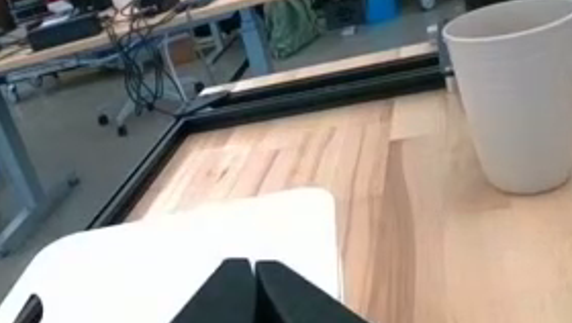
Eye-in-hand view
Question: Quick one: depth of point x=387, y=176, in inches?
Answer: The depth is 23in.

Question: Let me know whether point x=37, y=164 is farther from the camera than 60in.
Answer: Yes

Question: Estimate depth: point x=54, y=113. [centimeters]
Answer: I'd estimate 438cm.

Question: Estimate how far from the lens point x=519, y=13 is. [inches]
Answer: Close to 20in.

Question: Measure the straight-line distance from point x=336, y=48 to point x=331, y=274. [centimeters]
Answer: Straight line: 372cm.

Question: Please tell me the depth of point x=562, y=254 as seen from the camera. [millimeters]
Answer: Around 423mm.

